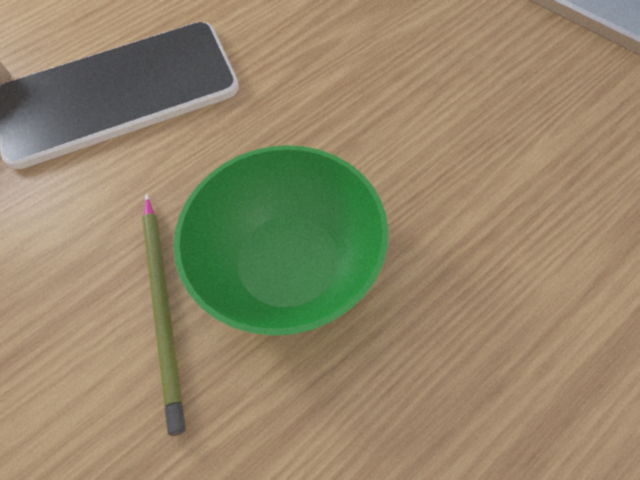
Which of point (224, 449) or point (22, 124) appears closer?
point (224, 449)

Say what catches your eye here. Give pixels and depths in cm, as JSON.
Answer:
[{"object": "phone", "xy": [112, 94], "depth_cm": 33.2}]

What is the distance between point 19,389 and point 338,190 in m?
0.192

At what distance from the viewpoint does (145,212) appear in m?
0.288

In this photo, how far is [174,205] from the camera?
0.298 meters

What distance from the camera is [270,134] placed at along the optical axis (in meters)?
0.320

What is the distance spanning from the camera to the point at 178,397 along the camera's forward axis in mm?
239

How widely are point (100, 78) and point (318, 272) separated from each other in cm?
20.7

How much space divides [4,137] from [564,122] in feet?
1.162

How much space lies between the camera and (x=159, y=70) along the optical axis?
0.340 m

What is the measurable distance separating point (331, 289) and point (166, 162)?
5.39 inches

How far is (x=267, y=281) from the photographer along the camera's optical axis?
268 mm

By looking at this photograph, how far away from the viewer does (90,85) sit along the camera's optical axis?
13.25 inches

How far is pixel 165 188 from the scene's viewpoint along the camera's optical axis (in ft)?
0.999

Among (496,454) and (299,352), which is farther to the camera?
(299,352)

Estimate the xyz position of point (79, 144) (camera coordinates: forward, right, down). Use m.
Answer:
(0.317, -0.152, -0.060)

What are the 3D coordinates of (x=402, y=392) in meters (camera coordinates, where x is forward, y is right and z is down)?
(0.242, 0.040, 0.074)
